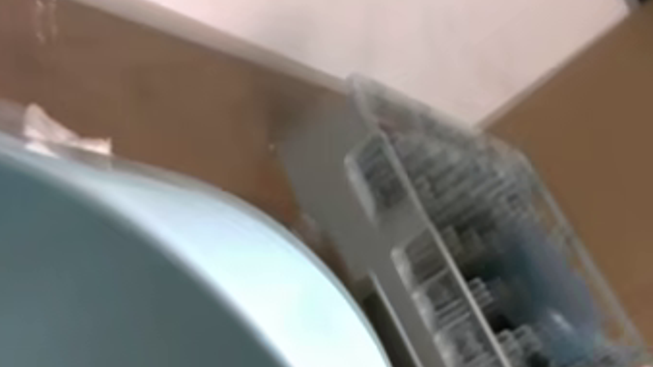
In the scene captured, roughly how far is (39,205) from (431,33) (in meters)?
0.763

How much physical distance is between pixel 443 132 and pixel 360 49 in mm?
147

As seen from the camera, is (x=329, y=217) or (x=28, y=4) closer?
(x=28, y=4)

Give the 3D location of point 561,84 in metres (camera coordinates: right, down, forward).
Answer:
(0.425, -0.180, 1.102)

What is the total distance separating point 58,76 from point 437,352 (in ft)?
1.117

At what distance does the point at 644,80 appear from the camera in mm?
1016

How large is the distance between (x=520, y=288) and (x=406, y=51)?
361 mm

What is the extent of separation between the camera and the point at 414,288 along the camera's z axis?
1.684 feet

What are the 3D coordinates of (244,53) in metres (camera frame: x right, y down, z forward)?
(-0.083, -0.136, 0.691)

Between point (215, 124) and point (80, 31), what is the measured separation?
0.123 m

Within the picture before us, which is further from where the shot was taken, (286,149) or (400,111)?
(400,111)

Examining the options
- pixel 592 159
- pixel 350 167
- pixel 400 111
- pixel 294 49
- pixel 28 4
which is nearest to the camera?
pixel 28 4

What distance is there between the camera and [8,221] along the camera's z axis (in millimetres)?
118

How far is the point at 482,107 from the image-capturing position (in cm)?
110.3

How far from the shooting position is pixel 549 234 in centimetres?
90.7

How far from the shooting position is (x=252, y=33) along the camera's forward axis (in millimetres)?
675

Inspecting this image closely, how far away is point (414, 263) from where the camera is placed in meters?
0.521

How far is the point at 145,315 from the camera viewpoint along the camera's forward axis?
0.116 m

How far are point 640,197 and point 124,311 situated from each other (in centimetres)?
105.0

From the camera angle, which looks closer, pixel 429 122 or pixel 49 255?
pixel 49 255

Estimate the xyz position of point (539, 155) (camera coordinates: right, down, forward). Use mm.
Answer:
(391, -52, 1115)

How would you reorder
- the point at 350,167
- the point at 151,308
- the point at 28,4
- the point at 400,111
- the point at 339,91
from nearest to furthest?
the point at 151,308, the point at 28,4, the point at 350,167, the point at 400,111, the point at 339,91

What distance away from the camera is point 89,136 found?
44.5 centimetres
